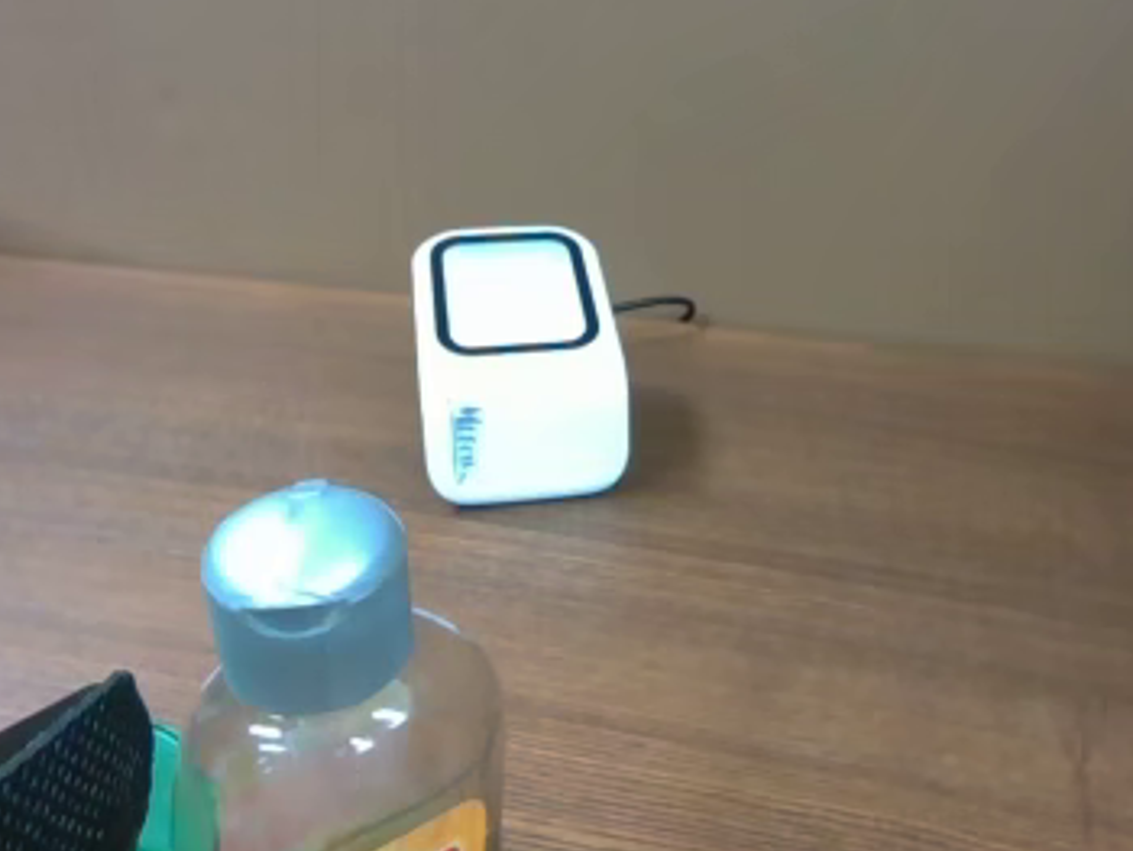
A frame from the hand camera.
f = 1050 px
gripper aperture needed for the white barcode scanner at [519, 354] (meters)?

0.089 m

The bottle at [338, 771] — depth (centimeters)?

16.9 cm

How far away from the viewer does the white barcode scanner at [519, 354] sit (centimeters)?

46.4 cm

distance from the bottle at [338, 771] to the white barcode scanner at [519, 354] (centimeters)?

30.3 cm

